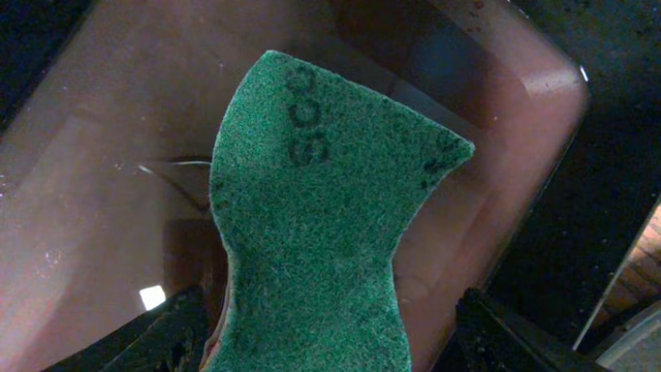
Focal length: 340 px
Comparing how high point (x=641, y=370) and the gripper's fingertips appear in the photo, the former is lower.
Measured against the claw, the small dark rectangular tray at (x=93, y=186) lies left.
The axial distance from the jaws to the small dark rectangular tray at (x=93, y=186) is 1 inch.
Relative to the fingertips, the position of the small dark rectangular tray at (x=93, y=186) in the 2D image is higher.
